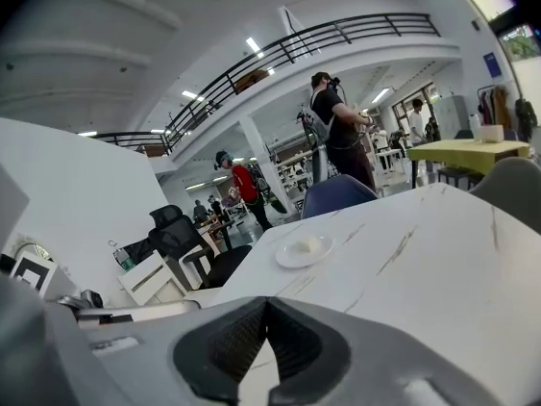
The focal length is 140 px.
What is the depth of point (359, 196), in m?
0.686
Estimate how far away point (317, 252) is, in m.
0.313
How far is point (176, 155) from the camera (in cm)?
309.4
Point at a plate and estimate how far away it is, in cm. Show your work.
Pixel: (289, 256)
Edge pixels: (276, 259), (333, 246)
Span in pixels = √((333 − 276)² + (259 − 246)²) = 58 px
Real span ≈ 14.0 cm
Depth = focal length × real span / span in pixels = 140 × 14.0 / 58 = 33.8 cm
